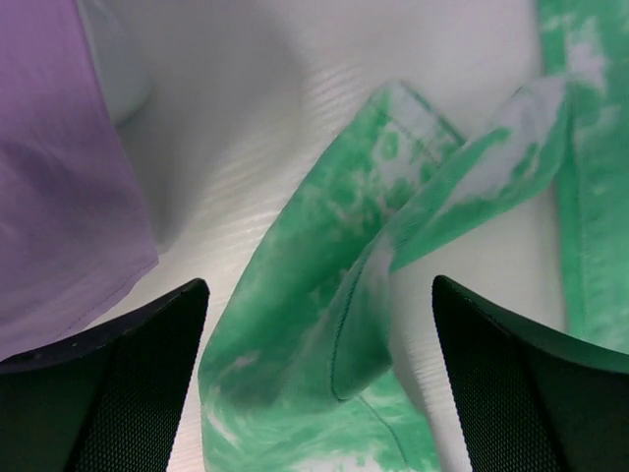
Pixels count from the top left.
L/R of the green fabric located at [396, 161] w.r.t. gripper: right
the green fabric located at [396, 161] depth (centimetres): 18.3
